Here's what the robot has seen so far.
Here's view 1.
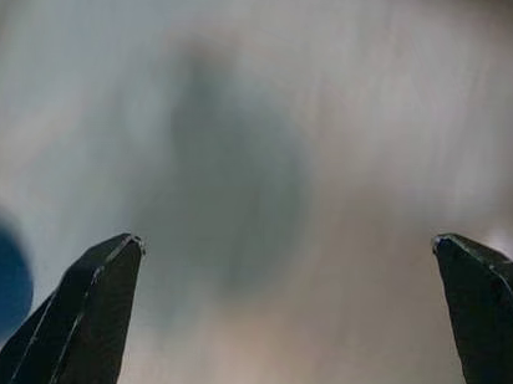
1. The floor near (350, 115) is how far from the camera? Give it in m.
0.54 metres
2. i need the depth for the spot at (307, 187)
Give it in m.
0.56 metres
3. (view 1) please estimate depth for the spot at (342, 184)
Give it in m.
0.55 metres
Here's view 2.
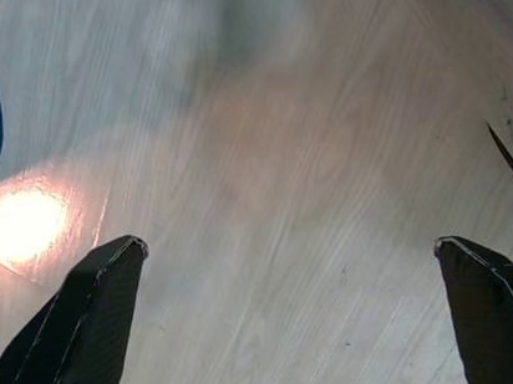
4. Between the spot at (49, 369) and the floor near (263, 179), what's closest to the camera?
the spot at (49, 369)
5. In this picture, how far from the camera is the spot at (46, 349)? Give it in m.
0.07 metres
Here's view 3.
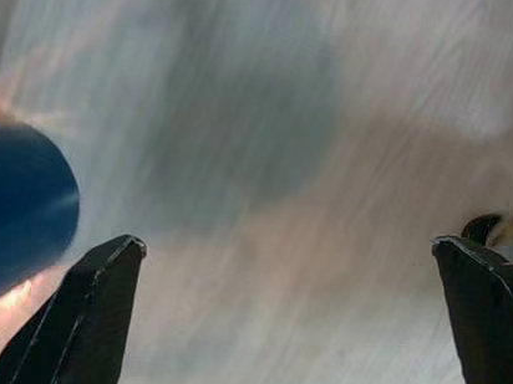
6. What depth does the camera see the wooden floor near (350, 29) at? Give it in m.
0.57 metres
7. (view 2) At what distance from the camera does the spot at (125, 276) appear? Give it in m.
0.10 metres
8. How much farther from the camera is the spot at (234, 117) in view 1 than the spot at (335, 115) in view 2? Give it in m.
0.13 metres
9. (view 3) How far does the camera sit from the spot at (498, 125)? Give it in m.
0.56 metres
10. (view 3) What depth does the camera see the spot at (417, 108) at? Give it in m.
0.57 metres
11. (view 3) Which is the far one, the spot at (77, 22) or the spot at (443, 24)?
the spot at (77, 22)
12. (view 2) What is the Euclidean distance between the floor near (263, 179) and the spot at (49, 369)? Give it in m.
0.41 metres
